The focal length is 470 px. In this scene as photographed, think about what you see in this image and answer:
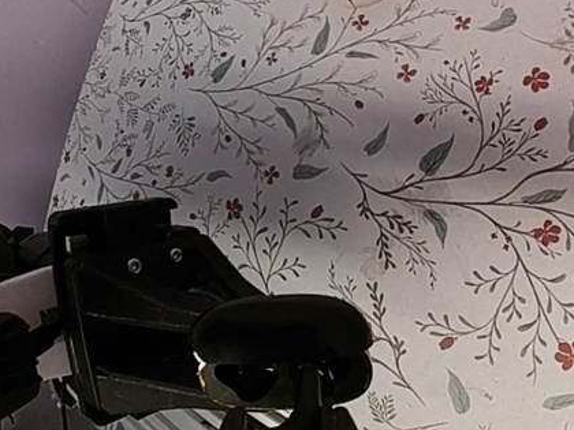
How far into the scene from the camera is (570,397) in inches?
8.79

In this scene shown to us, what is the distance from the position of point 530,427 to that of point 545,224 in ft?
0.40

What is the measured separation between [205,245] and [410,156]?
0.16m

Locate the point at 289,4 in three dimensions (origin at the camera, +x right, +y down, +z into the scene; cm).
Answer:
(0.2, -18.6, 38.4)

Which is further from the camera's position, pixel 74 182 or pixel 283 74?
pixel 74 182

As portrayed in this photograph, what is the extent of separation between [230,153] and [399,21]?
0.18 meters

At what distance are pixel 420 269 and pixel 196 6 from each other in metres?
0.36

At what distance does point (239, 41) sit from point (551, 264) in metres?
0.33

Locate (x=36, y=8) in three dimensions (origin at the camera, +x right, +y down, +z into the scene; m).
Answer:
(-0.369, -0.298, 0.567)

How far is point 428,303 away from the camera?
0.28 meters

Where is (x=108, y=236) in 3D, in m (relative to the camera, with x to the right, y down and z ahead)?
(-0.077, 0.010, 0.192)

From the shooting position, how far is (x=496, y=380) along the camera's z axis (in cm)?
25.2

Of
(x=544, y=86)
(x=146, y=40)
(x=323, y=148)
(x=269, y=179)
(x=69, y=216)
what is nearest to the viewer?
(x=69, y=216)

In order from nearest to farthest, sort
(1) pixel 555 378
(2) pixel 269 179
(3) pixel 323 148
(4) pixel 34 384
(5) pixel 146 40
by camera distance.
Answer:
1. (4) pixel 34 384
2. (1) pixel 555 378
3. (3) pixel 323 148
4. (2) pixel 269 179
5. (5) pixel 146 40

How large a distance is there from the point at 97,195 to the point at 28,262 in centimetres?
31.4

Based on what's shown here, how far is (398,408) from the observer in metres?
0.29

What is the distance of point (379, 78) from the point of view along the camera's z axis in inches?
12.75

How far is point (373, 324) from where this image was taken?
30.5cm

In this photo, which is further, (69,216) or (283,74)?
(283,74)

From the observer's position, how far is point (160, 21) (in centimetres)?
50.0

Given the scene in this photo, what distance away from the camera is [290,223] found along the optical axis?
35.6cm

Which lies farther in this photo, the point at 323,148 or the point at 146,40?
the point at 146,40

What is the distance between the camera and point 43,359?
0.18 meters
